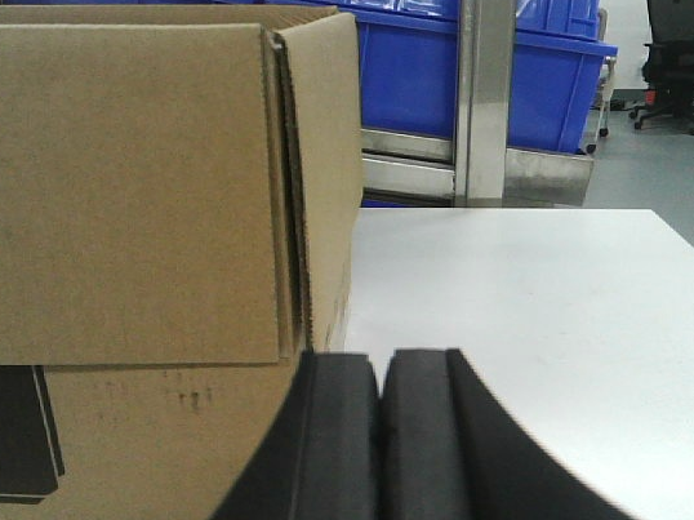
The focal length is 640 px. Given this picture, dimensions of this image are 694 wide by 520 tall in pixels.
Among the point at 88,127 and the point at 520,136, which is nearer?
the point at 88,127

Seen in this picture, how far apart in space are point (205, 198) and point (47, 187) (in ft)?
0.192

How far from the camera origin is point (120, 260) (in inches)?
9.94

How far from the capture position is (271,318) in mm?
260

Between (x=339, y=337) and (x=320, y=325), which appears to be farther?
(x=339, y=337)

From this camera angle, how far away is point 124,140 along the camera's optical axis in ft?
0.768

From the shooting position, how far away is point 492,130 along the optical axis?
0.793 metres

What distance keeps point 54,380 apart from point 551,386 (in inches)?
12.94

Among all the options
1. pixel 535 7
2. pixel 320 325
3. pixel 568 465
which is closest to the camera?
pixel 320 325

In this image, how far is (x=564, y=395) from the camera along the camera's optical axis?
45.3 cm

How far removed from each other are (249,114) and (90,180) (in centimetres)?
6.5

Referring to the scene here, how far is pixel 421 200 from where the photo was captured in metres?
0.849

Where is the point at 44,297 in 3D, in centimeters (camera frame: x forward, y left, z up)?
(26.0, 11.9, -1.4)

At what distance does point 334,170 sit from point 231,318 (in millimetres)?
124

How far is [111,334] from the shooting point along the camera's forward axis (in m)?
0.265

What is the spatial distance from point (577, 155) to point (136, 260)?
735 mm

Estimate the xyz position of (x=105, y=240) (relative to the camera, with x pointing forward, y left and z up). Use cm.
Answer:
(25.0, 9.2, 0.8)

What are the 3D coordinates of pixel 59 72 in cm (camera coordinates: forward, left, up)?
(22.7, 10.1, 6.6)

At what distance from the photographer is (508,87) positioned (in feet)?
2.530

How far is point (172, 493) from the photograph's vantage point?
298 millimetres

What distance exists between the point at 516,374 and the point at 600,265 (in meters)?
0.230

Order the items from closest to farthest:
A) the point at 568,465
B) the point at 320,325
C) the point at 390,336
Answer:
the point at 320,325, the point at 568,465, the point at 390,336

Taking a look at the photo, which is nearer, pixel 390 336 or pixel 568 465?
pixel 568 465
